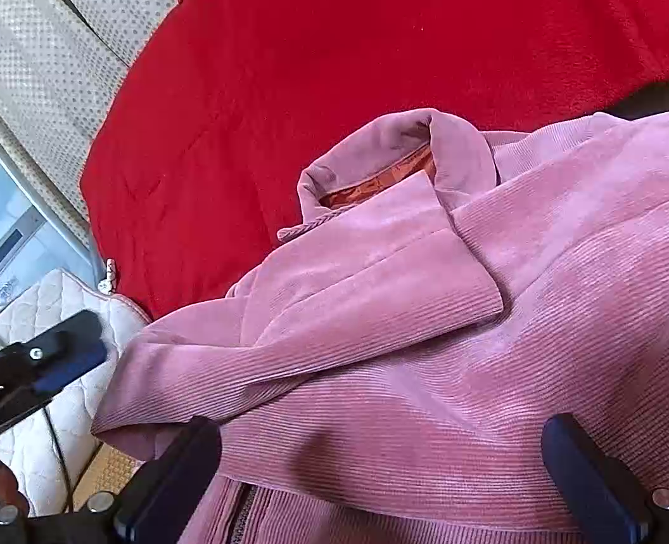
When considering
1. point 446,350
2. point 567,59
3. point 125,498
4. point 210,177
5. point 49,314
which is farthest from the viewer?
point 49,314

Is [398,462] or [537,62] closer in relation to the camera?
[398,462]

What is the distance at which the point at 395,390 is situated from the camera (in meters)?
0.14

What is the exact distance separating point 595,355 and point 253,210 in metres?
0.43

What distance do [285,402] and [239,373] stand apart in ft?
0.07

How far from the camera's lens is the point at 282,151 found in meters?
0.42

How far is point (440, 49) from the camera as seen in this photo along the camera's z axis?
0.28m

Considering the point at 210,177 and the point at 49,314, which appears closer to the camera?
the point at 210,177

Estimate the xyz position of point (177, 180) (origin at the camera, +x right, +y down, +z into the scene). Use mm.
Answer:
(-248, -144, 567)

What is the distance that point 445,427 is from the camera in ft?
0.39

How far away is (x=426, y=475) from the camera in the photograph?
109mm

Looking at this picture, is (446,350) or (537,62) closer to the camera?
(446,350)

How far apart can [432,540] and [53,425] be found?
657 millimetres

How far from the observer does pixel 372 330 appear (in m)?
0.15

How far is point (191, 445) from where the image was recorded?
9.1 cm

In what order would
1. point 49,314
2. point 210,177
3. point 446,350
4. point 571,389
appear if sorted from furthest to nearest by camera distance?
point 49,314 → point 210,177 → point 446,350 → point 571,389

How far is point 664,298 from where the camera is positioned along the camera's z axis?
8.8 cm

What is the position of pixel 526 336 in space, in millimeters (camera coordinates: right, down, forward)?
(64, 21, 118)

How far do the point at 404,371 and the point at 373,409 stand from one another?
1.9cm

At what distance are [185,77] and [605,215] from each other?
0.57 metres

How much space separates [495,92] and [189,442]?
29.3 centimetres

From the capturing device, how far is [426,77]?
29.0cm

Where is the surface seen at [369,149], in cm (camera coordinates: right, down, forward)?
(2.6, -9.9, 30.4)
